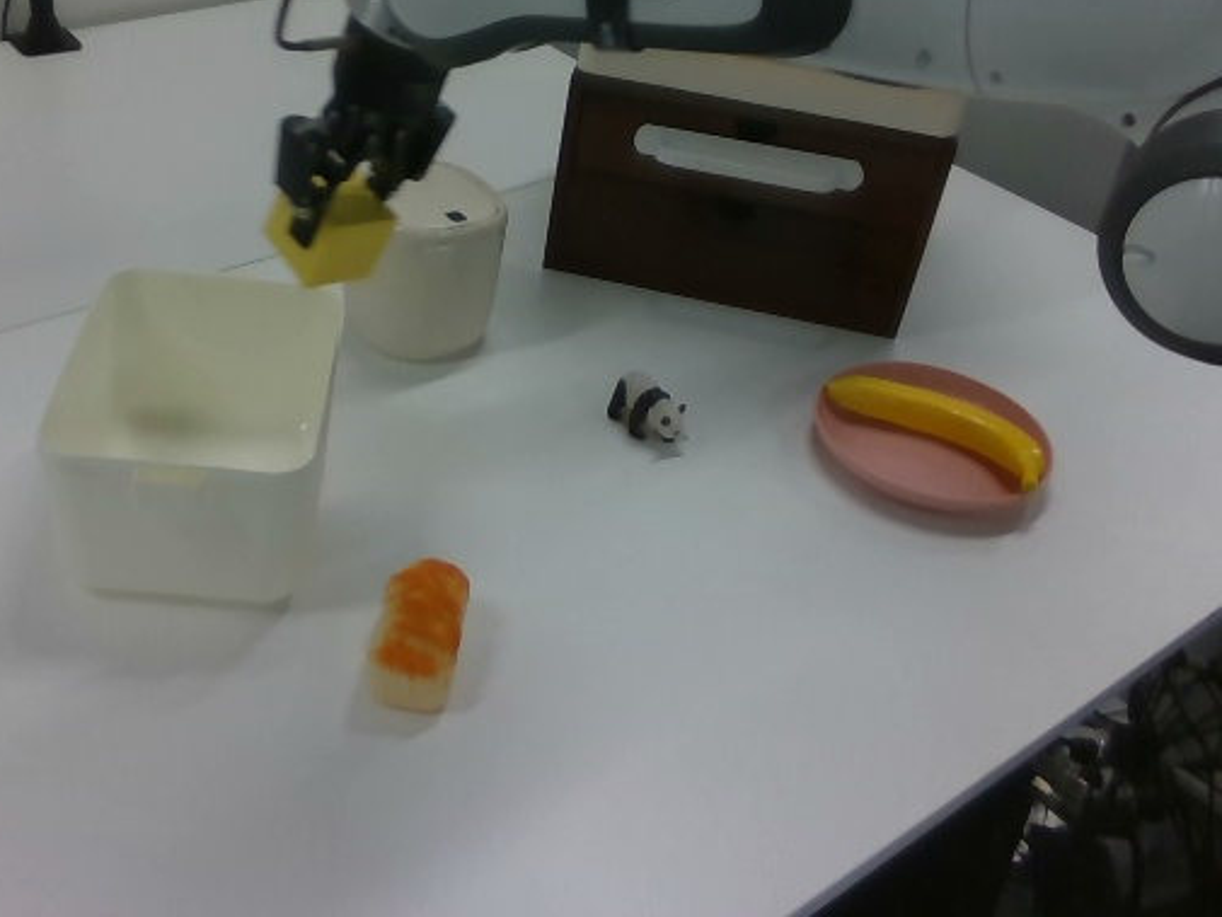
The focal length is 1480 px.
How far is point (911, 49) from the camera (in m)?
0.674
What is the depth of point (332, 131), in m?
0.960
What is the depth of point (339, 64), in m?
0.946
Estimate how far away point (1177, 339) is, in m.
0.595
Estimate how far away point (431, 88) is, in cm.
94.5
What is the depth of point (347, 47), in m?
0.937
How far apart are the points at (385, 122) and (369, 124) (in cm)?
1.5
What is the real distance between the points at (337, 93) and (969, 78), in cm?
41.7
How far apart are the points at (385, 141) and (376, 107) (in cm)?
5.8
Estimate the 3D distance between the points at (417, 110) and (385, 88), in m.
0.029
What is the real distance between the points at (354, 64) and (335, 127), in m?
0.045
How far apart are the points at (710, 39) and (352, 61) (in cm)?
30.4
